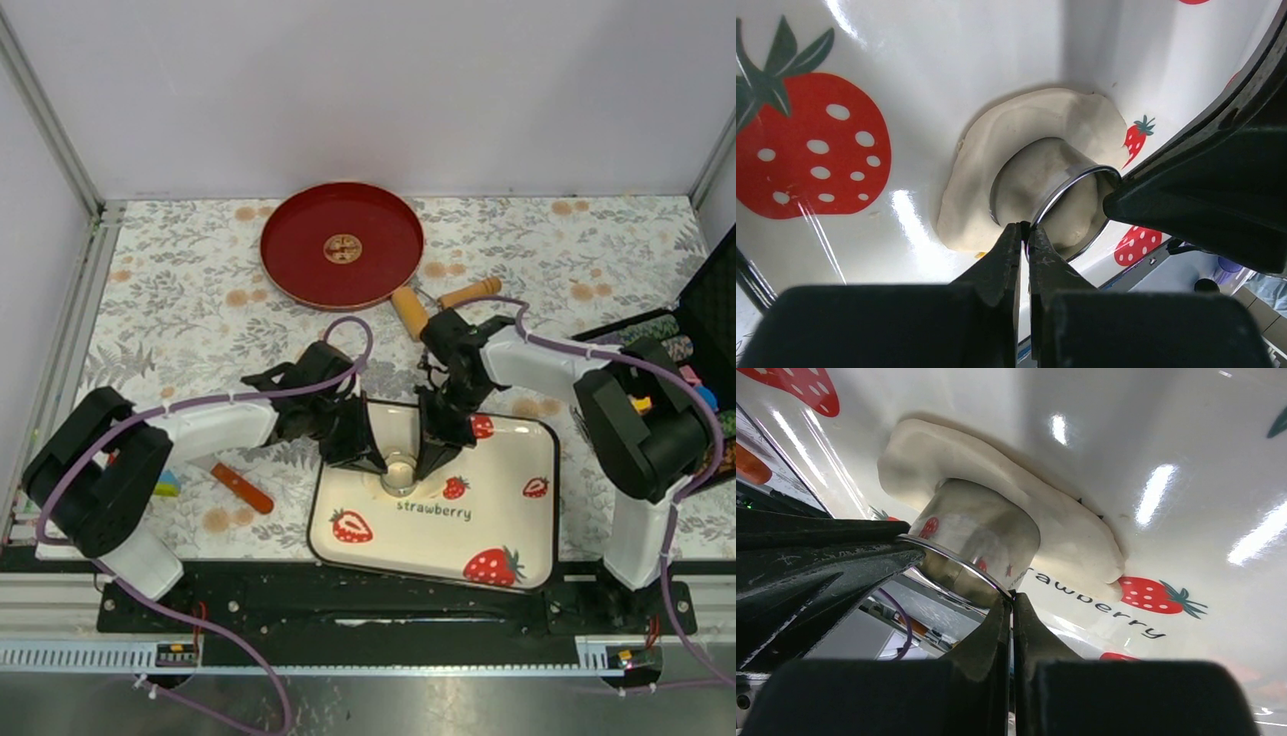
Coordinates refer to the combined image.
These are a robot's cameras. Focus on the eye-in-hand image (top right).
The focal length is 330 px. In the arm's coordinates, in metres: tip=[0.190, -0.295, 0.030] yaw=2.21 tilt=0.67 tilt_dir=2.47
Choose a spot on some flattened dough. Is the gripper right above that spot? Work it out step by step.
Flattened dough: pixel (966, 192)
Going straight down, the gripper lands at: (1003, 208)
Gap right in the image ~ -0.016 m
Gap up in the image ~ 0.018 m
Image right, in the arm's axes = (cos(yaw), sin(yaw)) = (cos(2.21), sin(2.21)) = (-0.597, 0.803)
Image up, in the arm's axes = (-sin(yaw), cos(yaw)) = (-0.803, -0.597)
Move = gap right * image right + gap up * image up = -0.016 * (-0.597, 0.803) + 0.018 * (-0.803, -0.597) = (-0.005, -0.024) m
Goal = tip + move = (0.190, -0.295) + (-0.005, -0.024) = (0.185, -0.319) m
Distance to move = sqrt((-0.005)**2 + (-0.024)**2) = 0.025 m
Lined up (within 0.02 m)? 0.025 >= 0.02, so no
